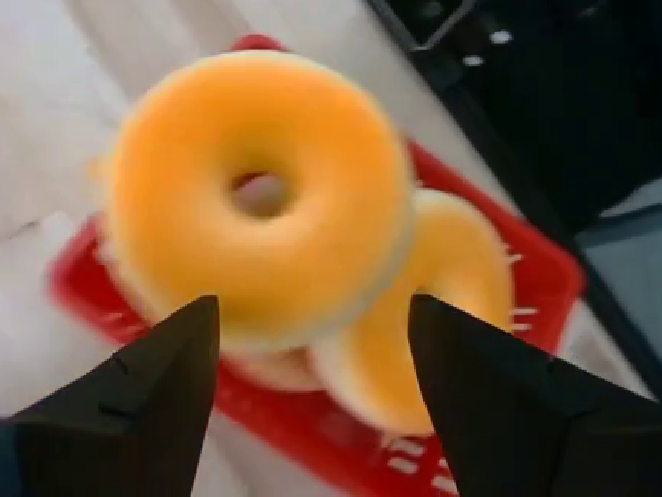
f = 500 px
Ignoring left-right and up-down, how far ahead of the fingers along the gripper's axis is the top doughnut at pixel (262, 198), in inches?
1.1 in along the approach axis.
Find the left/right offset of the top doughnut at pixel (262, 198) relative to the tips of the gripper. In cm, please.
Best guess: 1.3 cm to the left.
